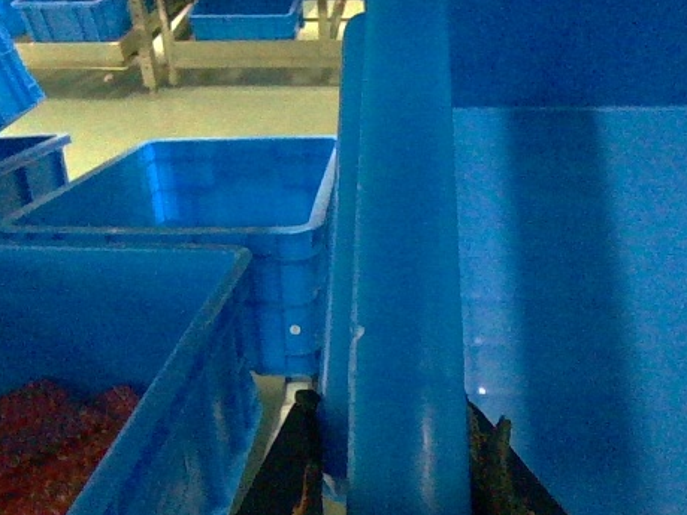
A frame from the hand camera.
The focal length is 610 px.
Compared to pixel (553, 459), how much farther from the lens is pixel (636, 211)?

about 47 millimetres

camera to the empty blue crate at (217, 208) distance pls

about 931 millimetres

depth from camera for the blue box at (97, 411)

about 505 millimetres

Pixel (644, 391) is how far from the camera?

about 238 millimetres

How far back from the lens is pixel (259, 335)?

about 579 millimetres

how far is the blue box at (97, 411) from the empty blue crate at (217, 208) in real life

about 474 millimetres

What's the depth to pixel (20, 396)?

about 530 millimetres

